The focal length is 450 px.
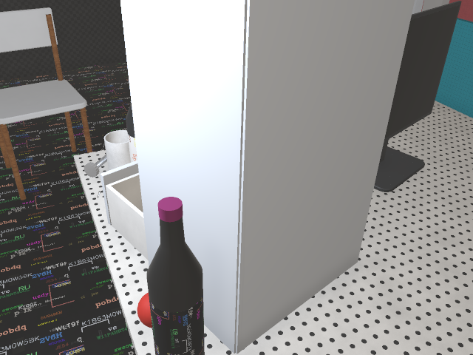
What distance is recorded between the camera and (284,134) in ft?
1.867

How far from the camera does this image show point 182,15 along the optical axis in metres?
0.523

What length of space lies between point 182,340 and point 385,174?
76.3 centimetres

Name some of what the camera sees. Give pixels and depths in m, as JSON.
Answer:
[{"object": "bolt", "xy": [94, 168], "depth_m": 1.147}]

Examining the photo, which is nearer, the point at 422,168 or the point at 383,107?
the point at 383,107

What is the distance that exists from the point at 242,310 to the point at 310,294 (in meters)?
0.192

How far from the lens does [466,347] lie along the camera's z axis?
74.5cm

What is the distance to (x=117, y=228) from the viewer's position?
96.5 centimetres

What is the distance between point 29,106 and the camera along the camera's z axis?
224.8cm

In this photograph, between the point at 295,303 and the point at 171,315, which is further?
the point at 295,303

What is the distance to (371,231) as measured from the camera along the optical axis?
1.002m

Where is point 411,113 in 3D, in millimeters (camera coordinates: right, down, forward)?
(480, -176, 1239)

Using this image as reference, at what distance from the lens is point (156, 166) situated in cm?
70.5

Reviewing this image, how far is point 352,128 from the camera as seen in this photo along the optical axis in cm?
67.8

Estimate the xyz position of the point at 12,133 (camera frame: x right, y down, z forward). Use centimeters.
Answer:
(-148.7, -29.2, 299.8)

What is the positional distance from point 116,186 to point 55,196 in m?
1.613

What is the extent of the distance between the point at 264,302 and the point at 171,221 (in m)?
0.254

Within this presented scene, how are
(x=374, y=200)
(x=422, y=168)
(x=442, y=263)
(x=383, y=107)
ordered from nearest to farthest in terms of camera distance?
1. (x=383, y=107)
2. (x=442, y=263)
3. (x=374, y=200)
4. (x=422, y=168)
